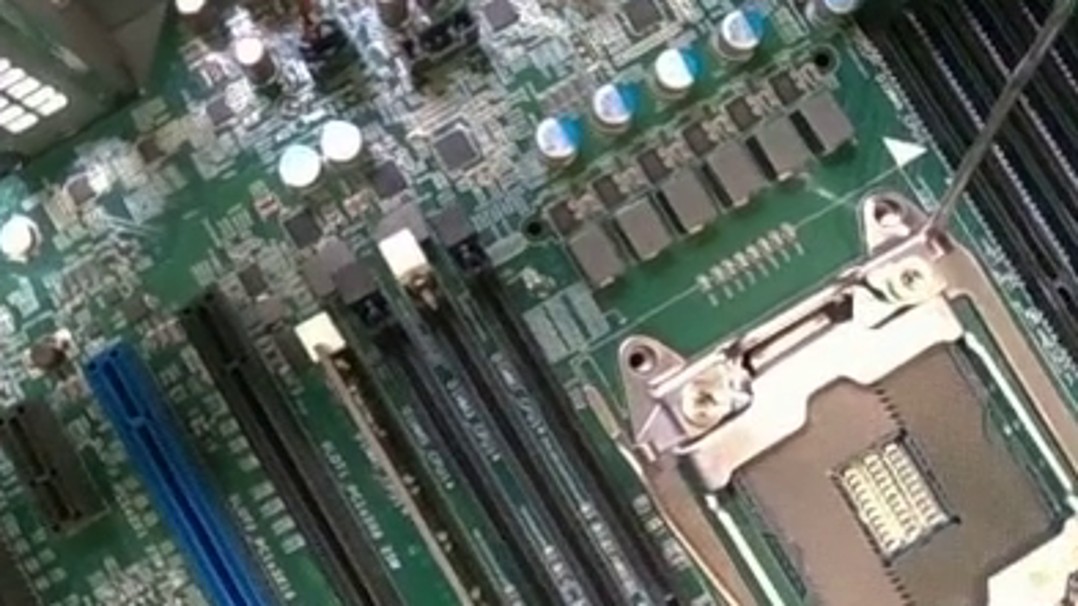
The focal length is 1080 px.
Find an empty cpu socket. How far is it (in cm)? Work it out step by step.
Position in the image: (912, 511)
Endpoints: (724, 603), (1061, 391)
Apparent span = √((1061 − 724)² + (603 − 391)²) = 398 px
Real span ≈ 7.8 cm
Distance from the camera = focal length × real span / apparent span = 1080 × 7.8 / 398 = 21.2 cm
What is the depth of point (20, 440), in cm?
20.1
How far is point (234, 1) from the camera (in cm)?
21.6
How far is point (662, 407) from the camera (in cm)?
20.8
